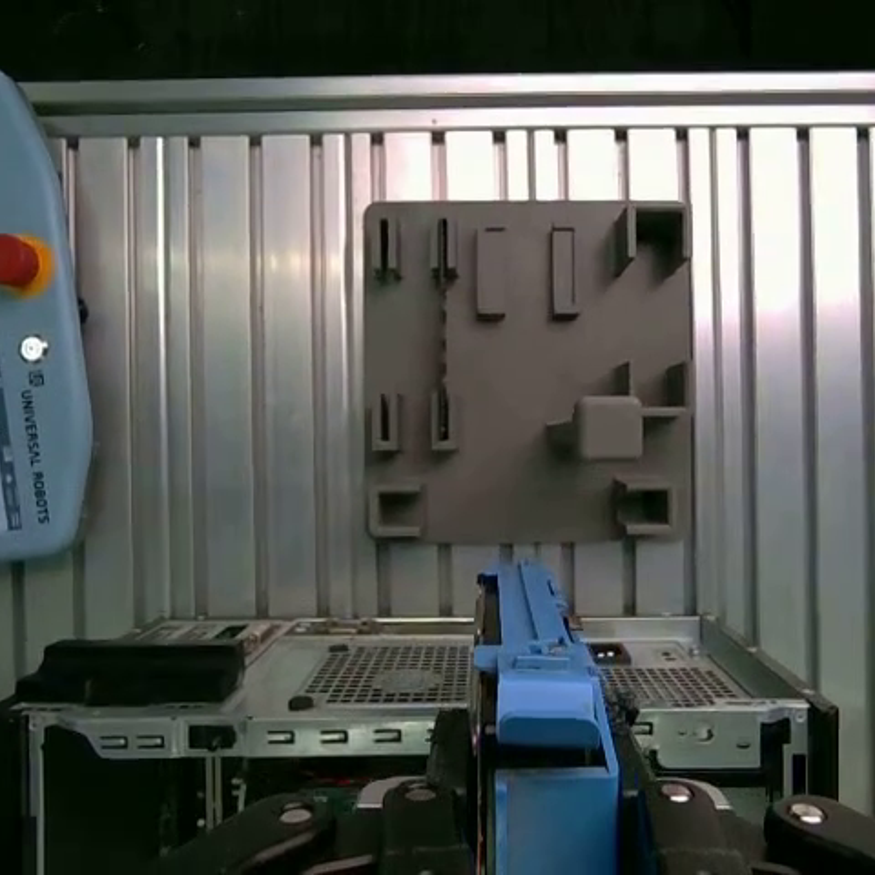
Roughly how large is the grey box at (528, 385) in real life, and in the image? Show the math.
True span ≈ 21.3 cm
Edge pixels: (528, 203), (528, 540)
Apparent span = 540 − 203 = 337 px
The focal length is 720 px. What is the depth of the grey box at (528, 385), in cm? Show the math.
Distance = focal length × true span / apparent span = 720 × 21.3 / 337 = 45.5 cm
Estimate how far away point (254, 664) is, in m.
0.365
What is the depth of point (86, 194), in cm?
46.3
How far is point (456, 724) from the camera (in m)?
0.141
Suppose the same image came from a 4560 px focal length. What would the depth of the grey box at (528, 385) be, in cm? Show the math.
Distance = focal length × true span / apparent span = 4560 × 21.3 / 337 = 288.2 cm
